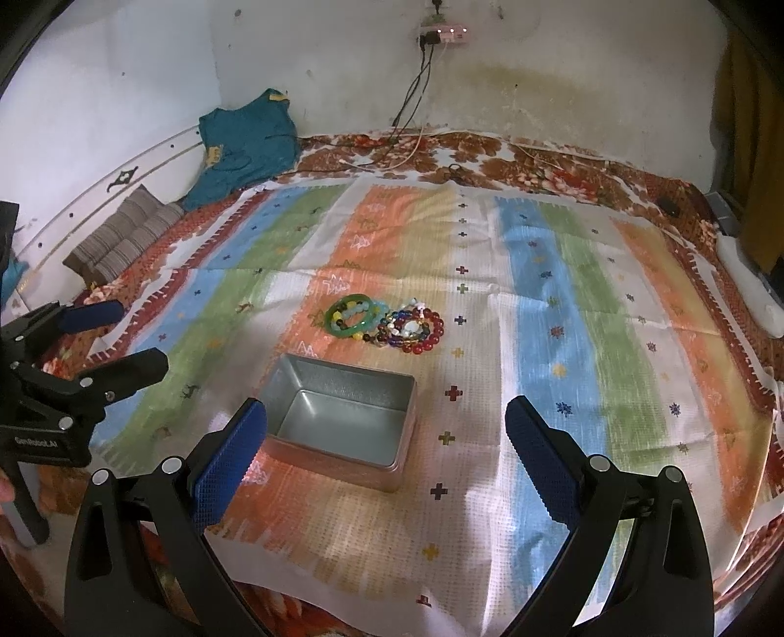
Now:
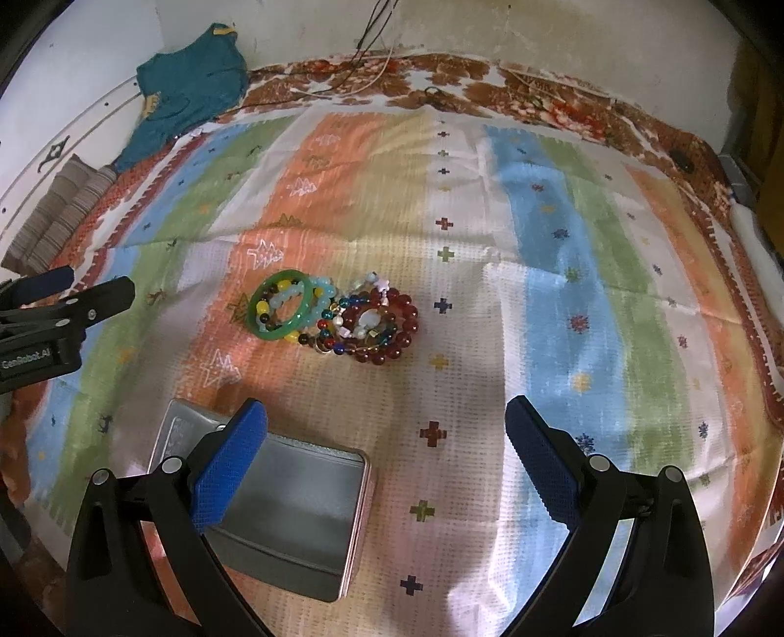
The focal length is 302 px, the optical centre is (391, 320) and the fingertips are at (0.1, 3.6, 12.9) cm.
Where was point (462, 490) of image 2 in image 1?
[473, 427]
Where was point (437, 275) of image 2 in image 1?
[457, 302]
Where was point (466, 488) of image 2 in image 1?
[476, 425]
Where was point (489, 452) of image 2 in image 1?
[492, 406]
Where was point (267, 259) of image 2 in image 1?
[337, 288]
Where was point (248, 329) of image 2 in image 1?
[325, 330]
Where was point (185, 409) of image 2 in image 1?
[281, 374]
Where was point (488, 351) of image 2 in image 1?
[490, 347]
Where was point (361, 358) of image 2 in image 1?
[406, 350]
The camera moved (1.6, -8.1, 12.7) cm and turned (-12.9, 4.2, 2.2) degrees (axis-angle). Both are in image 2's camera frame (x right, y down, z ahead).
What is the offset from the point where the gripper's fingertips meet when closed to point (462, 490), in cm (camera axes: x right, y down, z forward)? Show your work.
Match in image 1: (473, 427)
Lens distortion: too large to triangulate
Depth ≈ 18.3 cm
Right of the camera ≈ 5.0 cm
Down from the camera ≈ 11.9 cm
From the fingertips = (right, down, depth) − fingertips = (5.0, 11.9, 18.3) − (0.1, 3.6, 12.9) = (4.9, 8.3, 5.4) cm
Between the fingers? no
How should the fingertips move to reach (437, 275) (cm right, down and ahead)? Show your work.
Match in image 1: (457, 302)
Lens distortion: small
Corrected for the turn = (457, 302) rotated by (12.9, -4.2, -2.2) degrees = (434, 230)
Shift in y = 230 − 275 = -45 px
Pixels from centre = 230 − 320 = -90 px
Depth = (focal length × move down − pixels from centre × move ahead) / shift = (302 × (-8.1) − (-90) × 12.7) / (-45) = (-2446.2 − (-1143)) / (-45) = -1303.2 / (-45) = 29.0 cm
Right of the camera ≈ 4.6 cm
Down from the camera ≈ -4.4 cm
From the fingertips = (right, down, depth) − fingertips = (4.6, -4.4, 29.0) − (0.1, 3.6, 12.9) = (4.5, -8.0, 16.1) cm
Between the fingers? no
